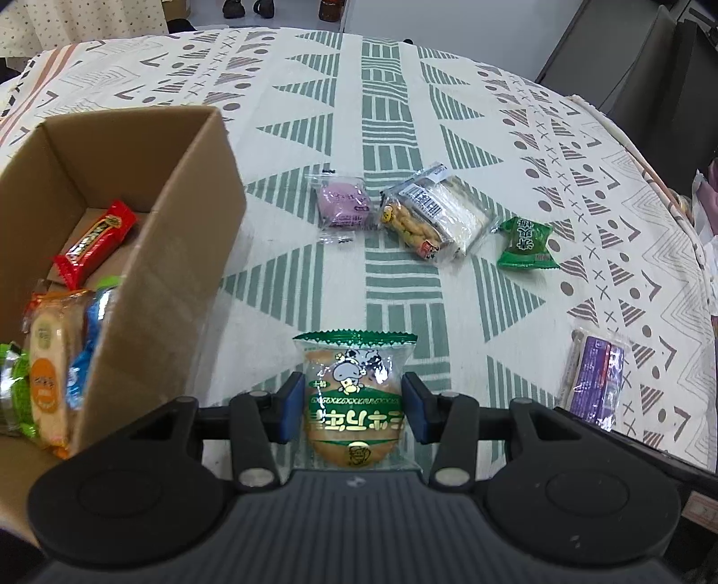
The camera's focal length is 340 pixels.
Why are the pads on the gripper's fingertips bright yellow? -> The pads on the gripper's fingertips are actually dark blue, not yellow.
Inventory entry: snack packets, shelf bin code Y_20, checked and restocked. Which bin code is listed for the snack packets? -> The snack packets are listed under bin code Y_20.
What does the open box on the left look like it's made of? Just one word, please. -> Cardboard
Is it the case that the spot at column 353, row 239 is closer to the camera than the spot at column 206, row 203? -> No.
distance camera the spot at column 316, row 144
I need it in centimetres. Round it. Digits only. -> 27
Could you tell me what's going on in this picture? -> A black gripper is positioned around a wrapped snack on a table with a patterned cloth, with more small packets scattered about and others inside a box on the left.
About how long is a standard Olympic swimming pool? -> An Olympic swimming pool is 50 metres long.
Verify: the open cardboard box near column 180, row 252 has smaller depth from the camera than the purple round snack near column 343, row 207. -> Yes.
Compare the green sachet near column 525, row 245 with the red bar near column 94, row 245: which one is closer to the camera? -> red bar
